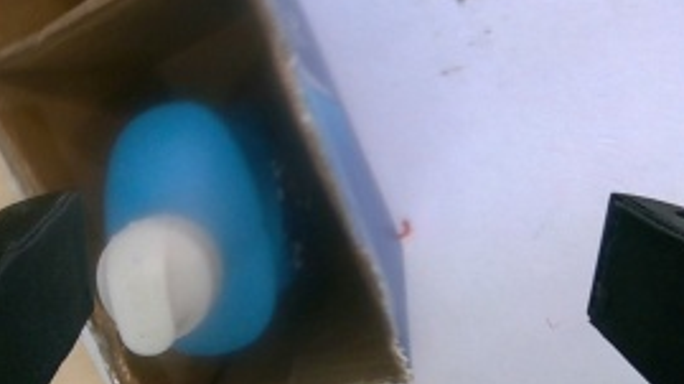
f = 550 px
Do you know how wide the bottle near [194, 268] is?

0.058 m.

Does the white cap near [161, 263] fit in 0.07 m of space side to side? Reply YES or NO.

YES.

How long would a straight line from the bottle near [194, 268] to the white cap near [161, 263] be?

0.009 m.

If I'm looking through this camera, how far away is the white cap near [161, 263]?

0.138 m.

